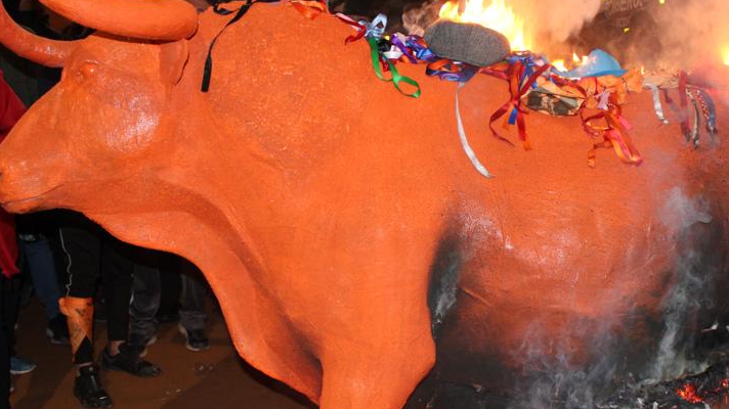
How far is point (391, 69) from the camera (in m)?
2.768
